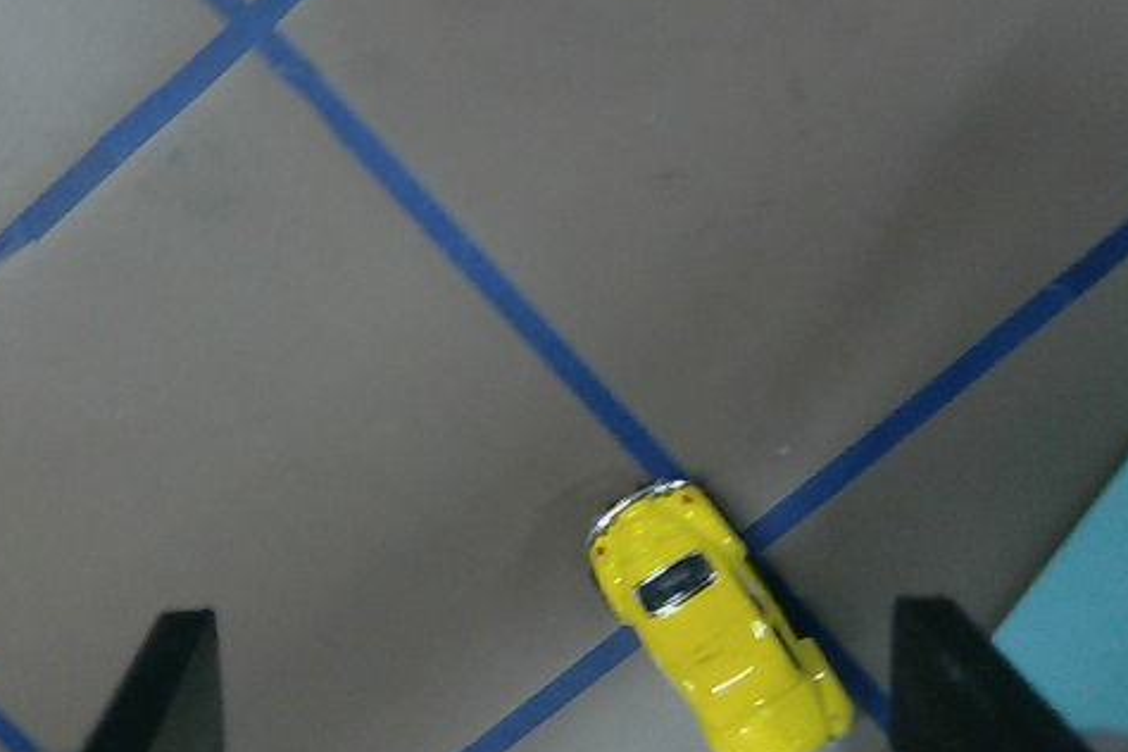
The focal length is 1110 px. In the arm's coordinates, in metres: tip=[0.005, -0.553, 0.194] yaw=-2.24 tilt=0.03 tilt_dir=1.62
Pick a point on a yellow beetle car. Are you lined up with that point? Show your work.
Yellow beetle car: at (677, 574)
Spot straight below the gripper: (522, 325)
Error right in the picture ≈ 0.047 m
Error up in the picture ≈ -0.077 m
Picture right, in the arm's axes = (cos(yaw), sin(yaw)) = (cos(-2.24), sin(-2.24)) = (-0.620, -0.784)
Picture up, in the arm's axes = (-sin(yaw), cos(yaw)) = (0.784, -0.620)
Move = error right × picture right + error up × picture up = 0.047 × (-0.620, -0.784) + (-0.077) × (0.784, -0.620) = (-0.090, 0.011) m
Goal = tip + move = (0.005, -0.553) + (-0.090, 0.011) = (-0.085, -0.542) m
Distance to move = √((-0.090)² + 0.011²) = 0.091 m
Lined up (within 0.02 m)? 0.091 ≥ 0.02, so no
